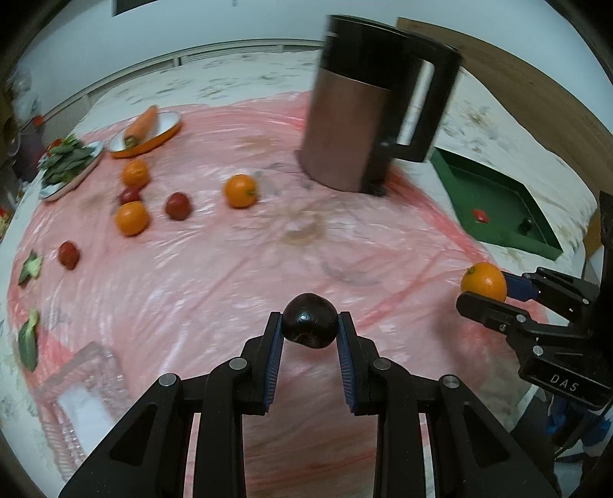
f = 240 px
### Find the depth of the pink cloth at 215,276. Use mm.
It's 200 mm away.

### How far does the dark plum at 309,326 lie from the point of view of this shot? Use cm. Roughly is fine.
11 cm.

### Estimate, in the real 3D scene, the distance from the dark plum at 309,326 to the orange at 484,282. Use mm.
118 mm

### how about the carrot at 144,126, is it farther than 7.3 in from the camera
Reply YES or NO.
YES

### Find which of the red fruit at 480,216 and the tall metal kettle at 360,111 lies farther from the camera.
The red fruit sits farther back.

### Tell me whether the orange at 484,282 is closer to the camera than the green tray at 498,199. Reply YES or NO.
YES

